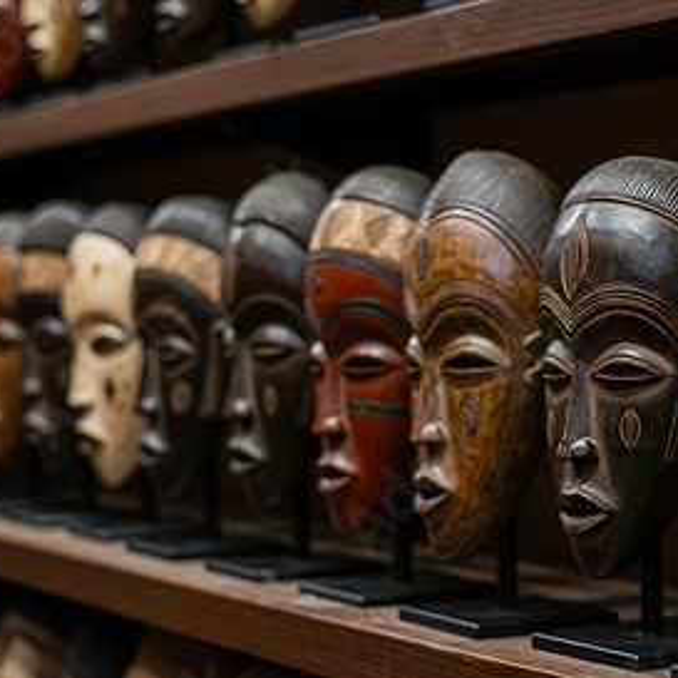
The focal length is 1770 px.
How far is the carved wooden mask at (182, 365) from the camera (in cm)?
194.2
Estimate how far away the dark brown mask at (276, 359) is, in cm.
178.5
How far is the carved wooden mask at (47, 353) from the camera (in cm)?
219.5
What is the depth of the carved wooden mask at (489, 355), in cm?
151.2
